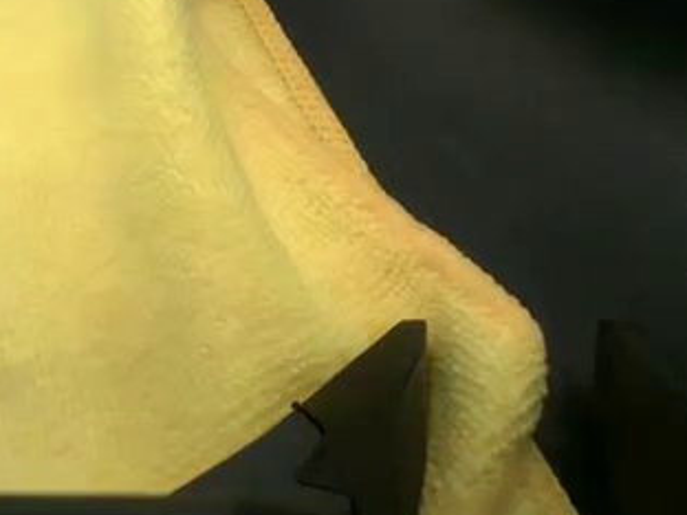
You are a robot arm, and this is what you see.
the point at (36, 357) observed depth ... 12.3 cm.
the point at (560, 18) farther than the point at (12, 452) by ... 4.4 cm.
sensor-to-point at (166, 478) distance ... 11.2 cm.
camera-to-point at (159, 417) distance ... 11.6 cm.
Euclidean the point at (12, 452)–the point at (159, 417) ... 2.2 cm.
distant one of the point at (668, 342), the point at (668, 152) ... The point at (668, 152).
